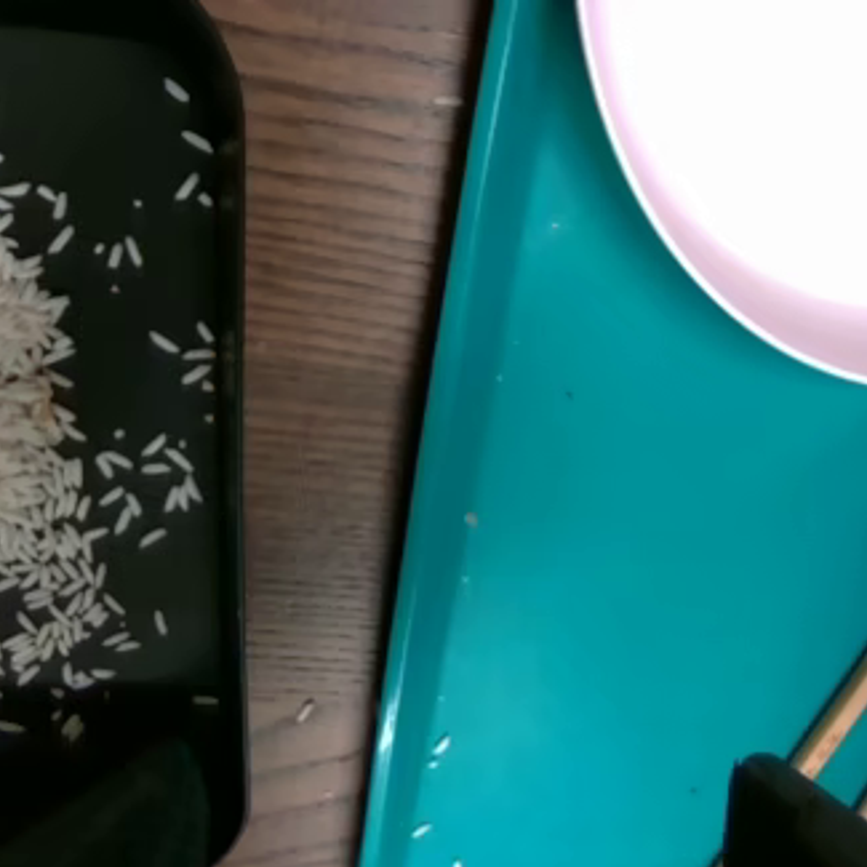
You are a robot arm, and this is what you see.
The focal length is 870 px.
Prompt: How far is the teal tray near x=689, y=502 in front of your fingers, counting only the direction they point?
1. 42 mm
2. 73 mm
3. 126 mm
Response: 3

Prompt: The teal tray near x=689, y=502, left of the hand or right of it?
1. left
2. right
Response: 2

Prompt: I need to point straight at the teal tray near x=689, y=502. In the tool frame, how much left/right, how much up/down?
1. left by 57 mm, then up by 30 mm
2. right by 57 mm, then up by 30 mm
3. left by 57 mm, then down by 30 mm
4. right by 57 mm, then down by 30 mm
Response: 4

